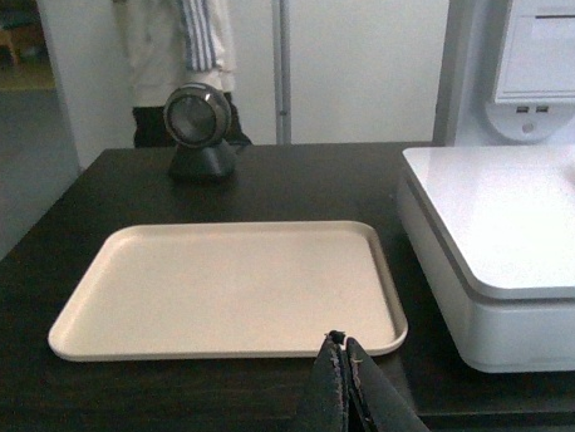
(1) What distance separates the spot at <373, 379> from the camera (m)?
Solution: About 0.08 meters.
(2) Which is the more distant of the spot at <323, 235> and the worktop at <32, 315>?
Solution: The spot at <323, 235>.
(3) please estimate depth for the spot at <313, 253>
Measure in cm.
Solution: About 54 centimeters.
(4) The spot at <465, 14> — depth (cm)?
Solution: About 61 centimeters.
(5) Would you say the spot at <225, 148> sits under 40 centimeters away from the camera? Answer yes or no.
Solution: No.
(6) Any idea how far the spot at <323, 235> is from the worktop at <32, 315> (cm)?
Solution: About 31 centimeters.
